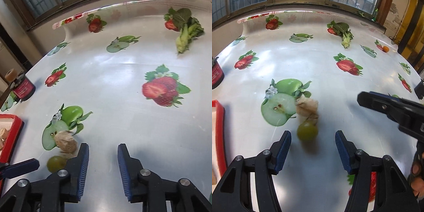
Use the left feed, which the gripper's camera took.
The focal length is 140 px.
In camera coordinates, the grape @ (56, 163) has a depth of 6.2 inches.
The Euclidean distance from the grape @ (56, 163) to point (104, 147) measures 2.6 inches.
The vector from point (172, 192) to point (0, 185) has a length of 11.2 inches.
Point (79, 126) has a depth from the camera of 8.0 inches.
